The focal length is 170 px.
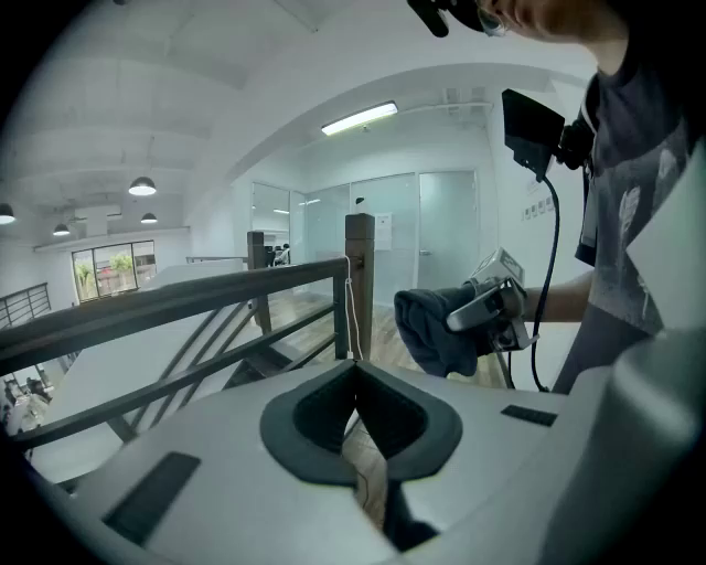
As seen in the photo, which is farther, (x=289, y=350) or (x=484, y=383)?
(x=289, y=350)

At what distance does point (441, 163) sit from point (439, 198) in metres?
0.564

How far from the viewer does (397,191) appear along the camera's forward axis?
2508mm

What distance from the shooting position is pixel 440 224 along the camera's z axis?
2285 mm

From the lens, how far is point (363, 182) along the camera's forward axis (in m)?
2.755

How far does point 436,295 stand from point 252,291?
43.9cm

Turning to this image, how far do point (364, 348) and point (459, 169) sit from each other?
276.1cm

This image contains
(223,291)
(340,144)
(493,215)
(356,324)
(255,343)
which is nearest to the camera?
(223,291)

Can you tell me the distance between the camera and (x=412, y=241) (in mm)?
2535

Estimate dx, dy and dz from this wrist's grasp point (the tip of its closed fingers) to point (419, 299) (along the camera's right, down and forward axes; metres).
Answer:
(0.070, -0.031, 0.083)

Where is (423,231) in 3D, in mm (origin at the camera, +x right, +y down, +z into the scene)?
(1065, -786, 2431)

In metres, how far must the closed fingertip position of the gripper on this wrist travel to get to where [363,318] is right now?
0.964

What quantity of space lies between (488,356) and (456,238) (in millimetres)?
1655

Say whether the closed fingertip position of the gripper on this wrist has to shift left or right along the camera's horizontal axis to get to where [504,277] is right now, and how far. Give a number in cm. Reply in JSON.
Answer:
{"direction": "right", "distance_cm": 20.8}

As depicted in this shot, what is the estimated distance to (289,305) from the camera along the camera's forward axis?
306.2cm

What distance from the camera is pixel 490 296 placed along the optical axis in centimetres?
17.9

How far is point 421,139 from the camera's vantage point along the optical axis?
2119mm

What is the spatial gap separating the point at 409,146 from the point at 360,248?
258.7 centimetres

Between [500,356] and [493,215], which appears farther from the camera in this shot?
[493,215]

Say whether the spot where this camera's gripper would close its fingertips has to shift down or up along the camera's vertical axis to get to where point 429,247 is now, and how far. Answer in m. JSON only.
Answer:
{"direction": "up", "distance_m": 0.576}

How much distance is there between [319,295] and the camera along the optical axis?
3625 millimetres

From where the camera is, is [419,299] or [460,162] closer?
[419,299]

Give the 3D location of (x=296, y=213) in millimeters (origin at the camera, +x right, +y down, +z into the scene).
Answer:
(-1288, -1496, 3395)

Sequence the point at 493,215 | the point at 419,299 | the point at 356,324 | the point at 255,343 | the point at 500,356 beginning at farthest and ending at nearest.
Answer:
the point at 493,215 > the point at 500,356 > the point at 356,324 > the point at 255,343 > the point at 419,299

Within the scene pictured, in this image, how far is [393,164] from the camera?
8.001ft

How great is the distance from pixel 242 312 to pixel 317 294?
2013mm

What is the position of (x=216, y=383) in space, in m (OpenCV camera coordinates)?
(-1.511, 1.120, 1.337)
